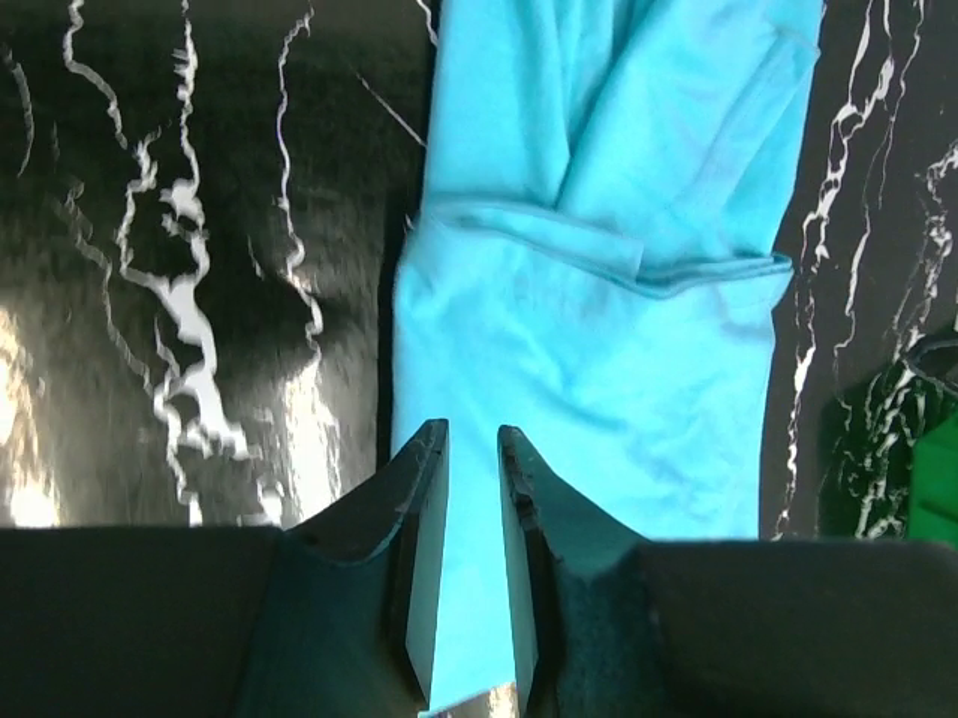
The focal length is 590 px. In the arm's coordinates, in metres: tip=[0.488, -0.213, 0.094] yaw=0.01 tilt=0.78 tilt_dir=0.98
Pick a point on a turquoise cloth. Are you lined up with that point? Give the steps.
Turquoise cloth: at (590, 283)
Going straight down, the gripper lands at: (373, 370)
Error right in the picture ≈ 0.075 m
Error up in the picture ≈ 0.032 m
Picture right, in the arm's axes = (cos(yaw), sin(yaw)) = (cos(0.01), sin(0.01)) = (1.000, 0.010)
Picture up, in the arm's axes = (-sin(yaw), cos(yaw)) = (-0.010, 1.000)
Move = error right × picture right + error up × picture up = 0.075 × (1.000, 0.010) + 0.032 × (-0.010, 1.000) = (0.075, 0.033) m
New position = tip + move = (0.488, -0.213) + (0.075, 0.033) = (0.563, -0.180) m
Distance to move = √(0.075² + 0.033²) = 0.082 m
Lined up (within 0.02 m)? 0.082 ≥ 0.02, so no
